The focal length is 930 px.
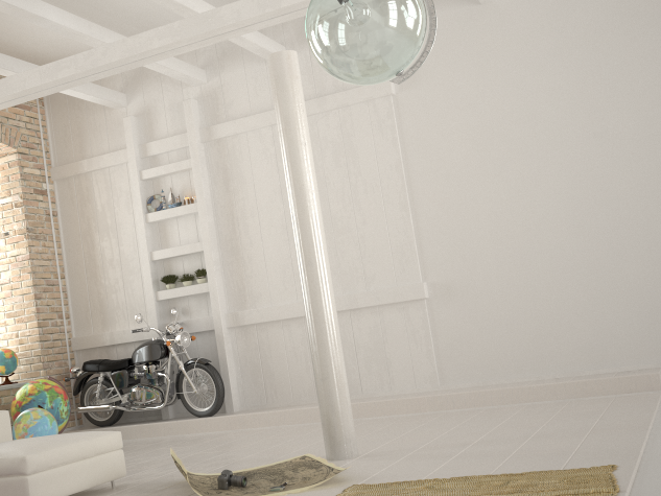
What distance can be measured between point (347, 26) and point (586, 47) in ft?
21.5

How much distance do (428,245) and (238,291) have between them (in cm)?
230

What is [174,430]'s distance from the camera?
34.4 feet

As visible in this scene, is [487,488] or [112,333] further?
[112,333]

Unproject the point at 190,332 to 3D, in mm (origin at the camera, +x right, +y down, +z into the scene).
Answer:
(-1673, 1013, 11031)

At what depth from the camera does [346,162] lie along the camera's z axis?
10494 mm

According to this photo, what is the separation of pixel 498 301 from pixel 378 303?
4.10ft

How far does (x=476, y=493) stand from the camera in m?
4.95

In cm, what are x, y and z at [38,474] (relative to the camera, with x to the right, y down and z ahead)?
(-191, 149, 592)

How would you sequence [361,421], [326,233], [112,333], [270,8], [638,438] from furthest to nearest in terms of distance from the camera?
[112,333] → [326,233] → [361,421] → [270,8] → [638,438]

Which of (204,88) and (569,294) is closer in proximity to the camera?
(569,294)

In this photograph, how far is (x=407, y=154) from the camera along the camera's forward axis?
10.3 meters

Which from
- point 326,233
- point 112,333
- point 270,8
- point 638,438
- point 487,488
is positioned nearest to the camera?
point 487,488

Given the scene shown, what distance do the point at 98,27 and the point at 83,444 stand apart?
446 centimetres

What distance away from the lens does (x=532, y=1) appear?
9.87m

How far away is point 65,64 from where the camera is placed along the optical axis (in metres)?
8.05

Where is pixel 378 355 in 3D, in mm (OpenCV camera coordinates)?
(508, 1170, 10288)

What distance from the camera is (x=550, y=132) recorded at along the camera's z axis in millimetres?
9767

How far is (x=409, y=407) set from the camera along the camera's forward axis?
957 cm

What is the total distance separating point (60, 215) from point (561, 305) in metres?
6.26

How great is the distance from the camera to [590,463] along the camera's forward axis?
551cm

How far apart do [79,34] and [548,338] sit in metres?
5.53

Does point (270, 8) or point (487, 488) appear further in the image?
point (270, 8)
